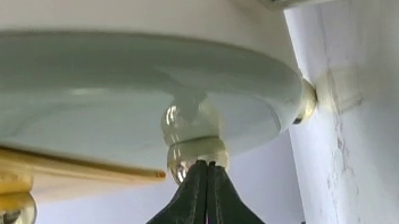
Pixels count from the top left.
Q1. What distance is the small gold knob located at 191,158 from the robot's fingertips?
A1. 10 millimetres

